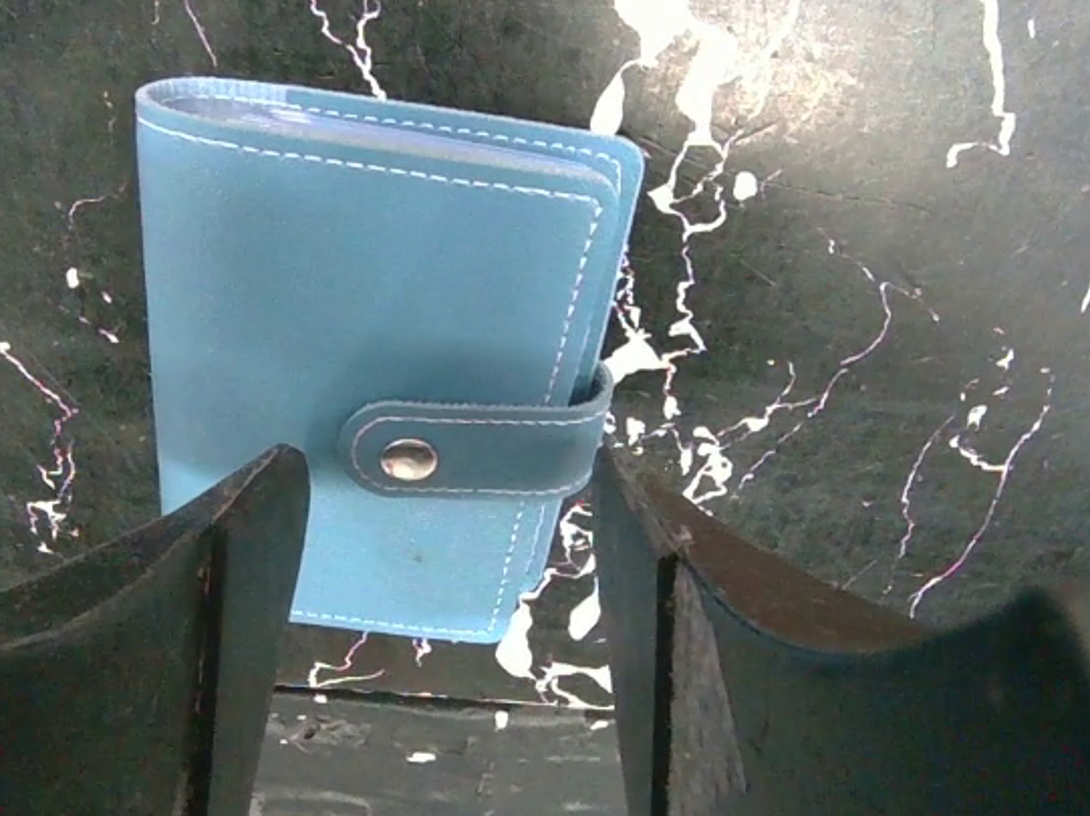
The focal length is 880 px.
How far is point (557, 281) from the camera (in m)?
0.136
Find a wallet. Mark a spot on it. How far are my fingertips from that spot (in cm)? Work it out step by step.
Where the fingertips would meet: pixel (442, 467), depth ≈ 14.9 cm
Wallet: pixel (383, 238), depth ≈ 13.1 cm
Ahead = object depth − fingertip depth = 13.1 − 14.9 = -1.8 cm
Right of the fingertips ≈ -0.8 cm
Down from the fingertips ≈ -3.6 cm
Straight-line distance = √(ahead² + right² + down²) = √((-1.8)² + (-0.8)² + (-3.6)²) = 4.1 cm
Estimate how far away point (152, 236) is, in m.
0.134
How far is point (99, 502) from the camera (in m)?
0.189
